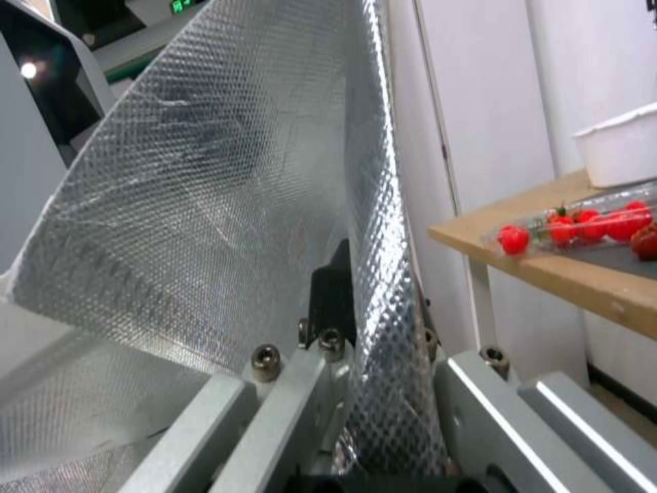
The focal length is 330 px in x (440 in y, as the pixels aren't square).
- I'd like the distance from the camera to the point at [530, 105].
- Looks like 125.1 cm.
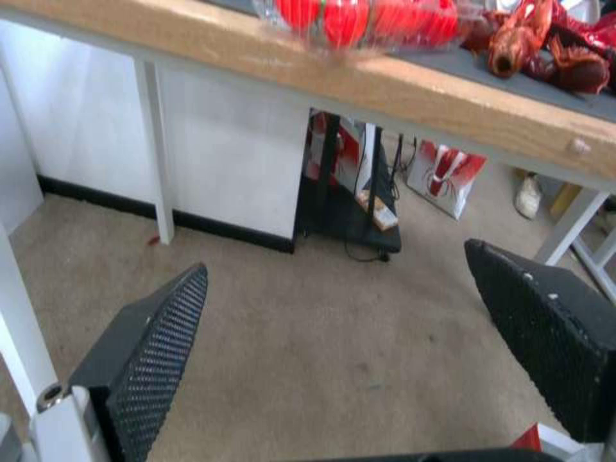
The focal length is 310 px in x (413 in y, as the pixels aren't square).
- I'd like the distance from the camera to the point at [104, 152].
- Looks like 101.1 cm.
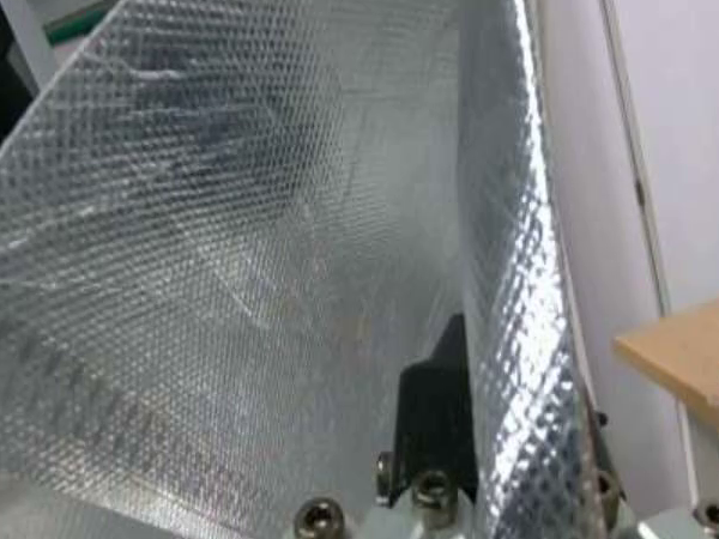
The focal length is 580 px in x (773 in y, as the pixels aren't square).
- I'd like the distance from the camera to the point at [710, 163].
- Looks like 119.0 cm.
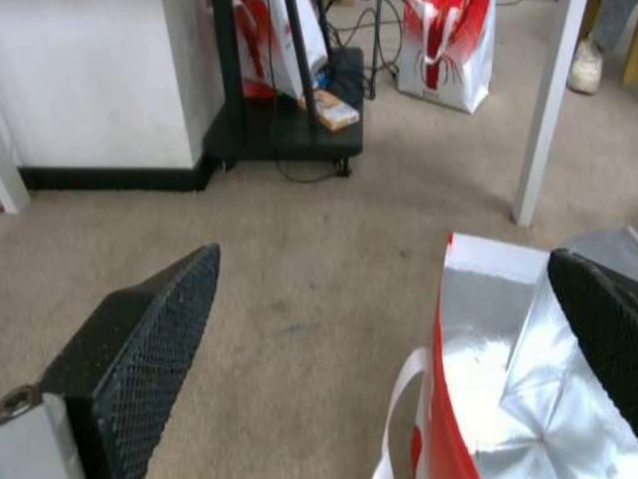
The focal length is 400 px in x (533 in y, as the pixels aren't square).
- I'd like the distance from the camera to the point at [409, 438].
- Looks like 57.7 cm.
